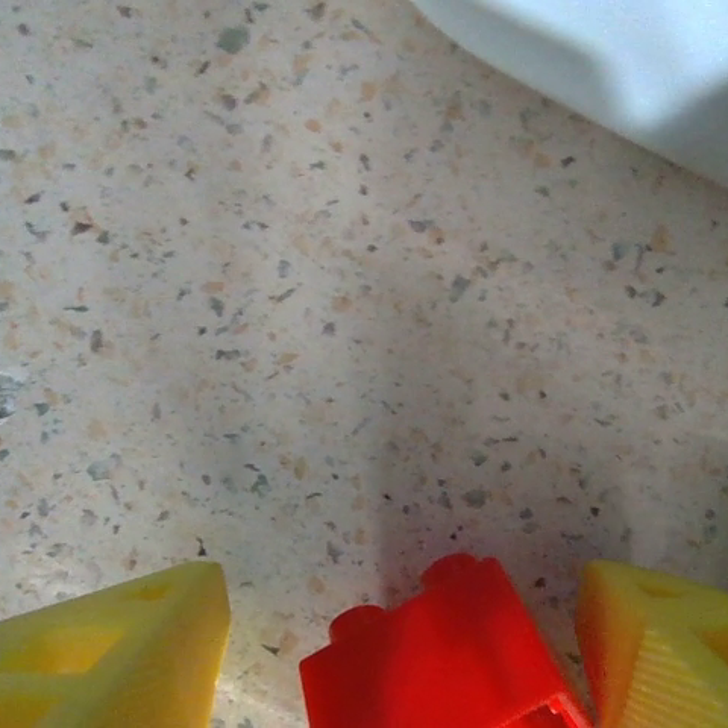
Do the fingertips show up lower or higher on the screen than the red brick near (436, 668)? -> In the picture, the fingertips appear higher than the red brick near (436, 668).
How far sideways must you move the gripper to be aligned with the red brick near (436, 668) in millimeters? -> The arm's lateral step to align the jaws with the red brick near (436, 668) is 4 mm right.
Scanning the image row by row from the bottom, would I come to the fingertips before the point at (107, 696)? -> No.
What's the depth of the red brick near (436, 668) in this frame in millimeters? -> The distance between the camera and the red brick near (436, 668) comes out to 75 mm.
